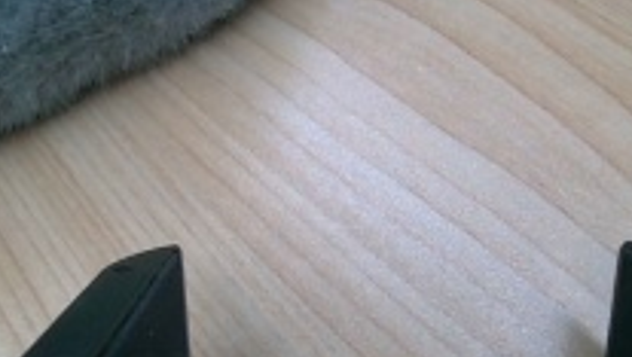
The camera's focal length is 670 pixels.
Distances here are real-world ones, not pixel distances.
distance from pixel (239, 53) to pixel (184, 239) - 1.8 in
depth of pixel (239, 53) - 5.7 in
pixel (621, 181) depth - 4.8 in
